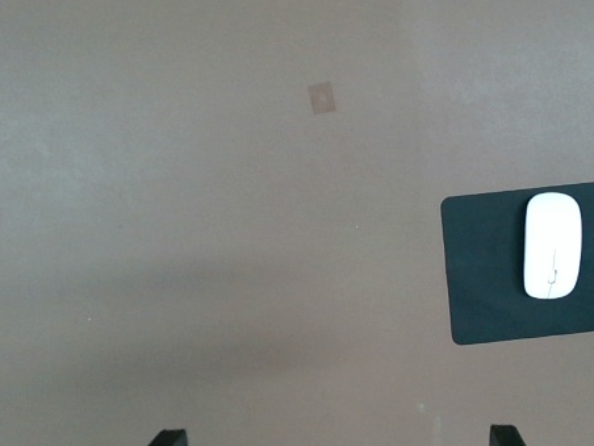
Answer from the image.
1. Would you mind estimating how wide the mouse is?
6.0 cm
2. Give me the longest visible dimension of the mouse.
11.2 cm
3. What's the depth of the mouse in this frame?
52.4 cm
